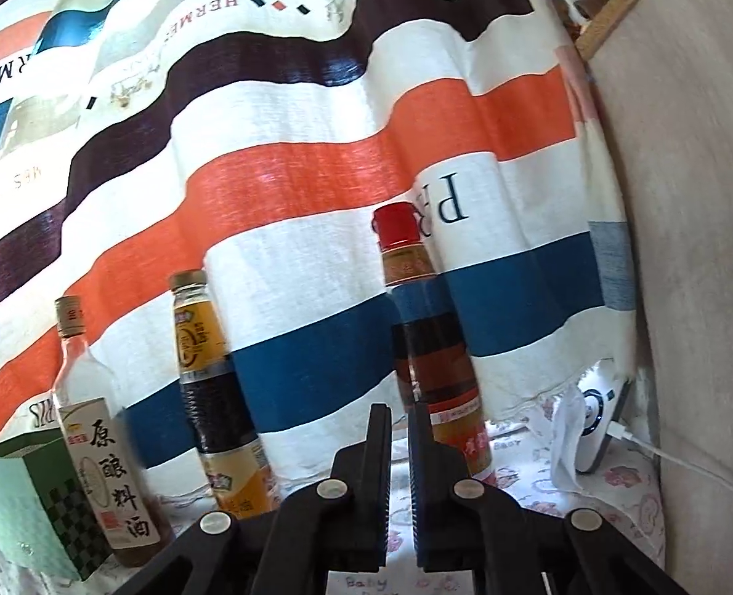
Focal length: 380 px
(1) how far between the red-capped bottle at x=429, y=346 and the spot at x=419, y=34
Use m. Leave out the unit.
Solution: 0.251
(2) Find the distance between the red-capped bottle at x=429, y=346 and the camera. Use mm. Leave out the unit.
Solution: 284
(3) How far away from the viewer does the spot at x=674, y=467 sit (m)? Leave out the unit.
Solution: 0.197
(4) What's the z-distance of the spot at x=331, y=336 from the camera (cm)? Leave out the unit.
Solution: 27.5
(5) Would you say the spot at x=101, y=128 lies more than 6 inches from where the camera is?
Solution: yes
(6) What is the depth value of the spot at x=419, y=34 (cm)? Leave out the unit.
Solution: 24.7
